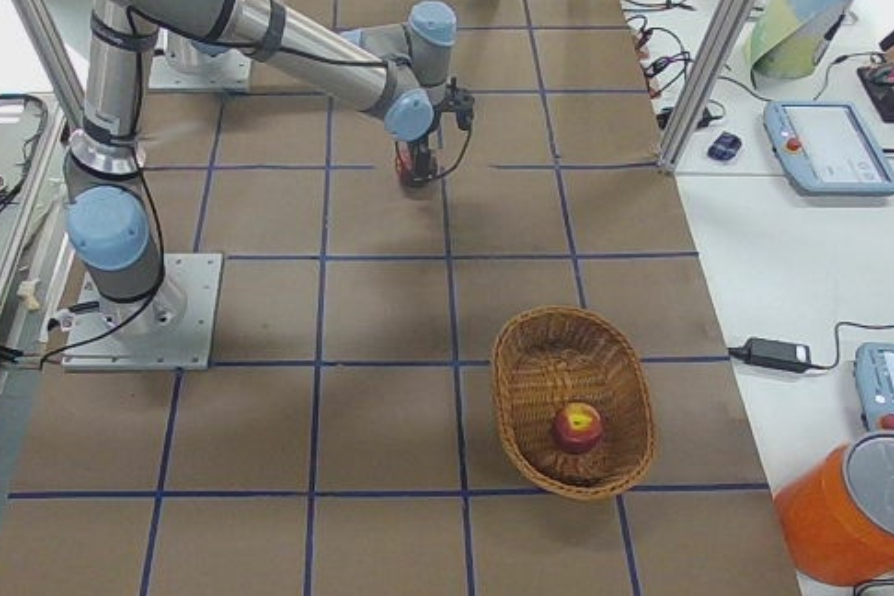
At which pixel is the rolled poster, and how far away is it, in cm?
(804, 10), 148.5 cm
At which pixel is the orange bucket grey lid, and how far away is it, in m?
(871, 508), 0.909 m
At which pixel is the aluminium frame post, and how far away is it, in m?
(734, 4), 1.106 m
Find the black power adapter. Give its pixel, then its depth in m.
(760, 352), 1.259 m
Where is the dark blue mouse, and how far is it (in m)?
(727, 146), 1.527 m
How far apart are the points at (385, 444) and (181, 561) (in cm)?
36.0
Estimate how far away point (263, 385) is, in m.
1.160
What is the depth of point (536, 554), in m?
1.010
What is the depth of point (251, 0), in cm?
82.5
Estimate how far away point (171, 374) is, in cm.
117.3
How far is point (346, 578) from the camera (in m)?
0.998
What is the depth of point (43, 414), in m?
1.132
